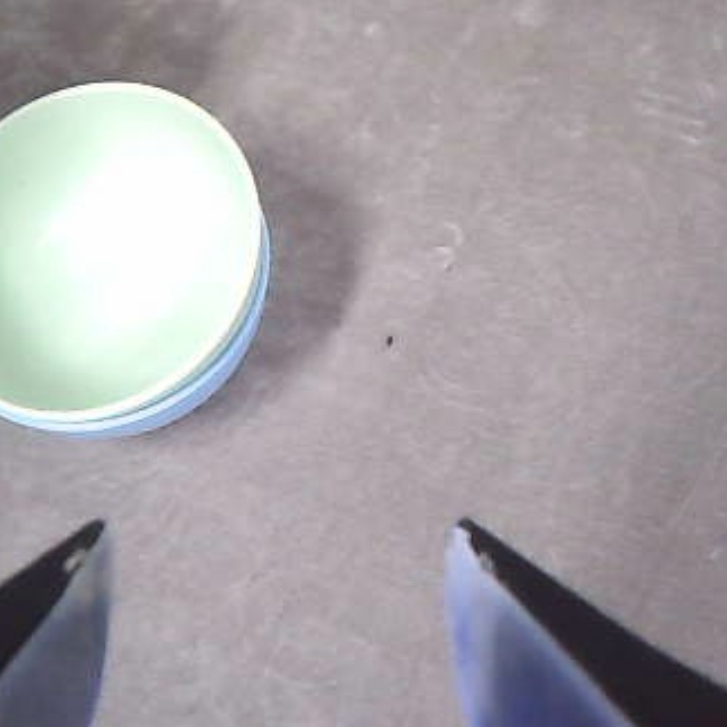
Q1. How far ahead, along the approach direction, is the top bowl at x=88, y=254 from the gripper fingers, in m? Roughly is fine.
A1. Around 0.31 m to go.

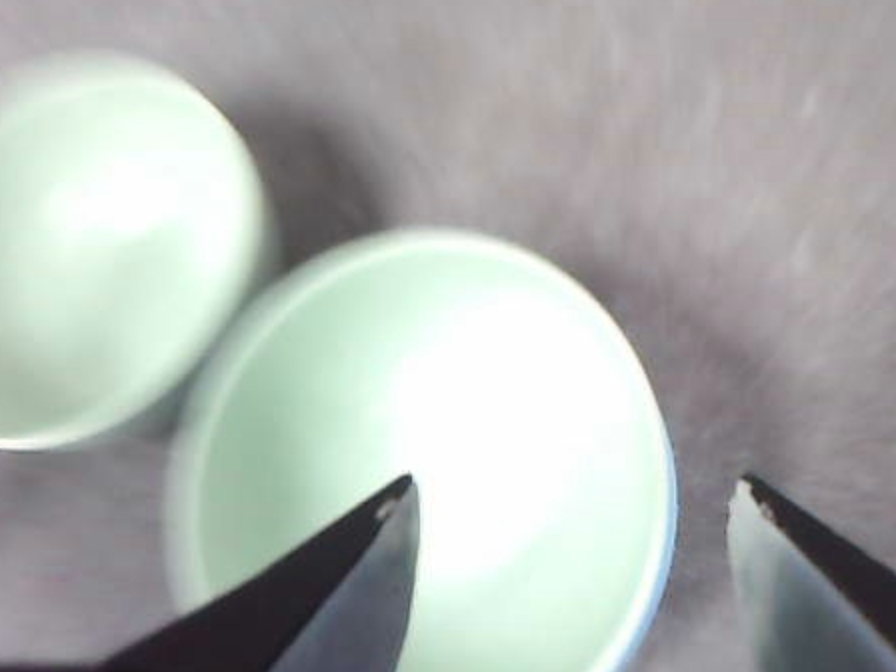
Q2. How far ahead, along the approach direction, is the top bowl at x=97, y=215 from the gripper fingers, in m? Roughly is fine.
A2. Around 0.22 m to go.

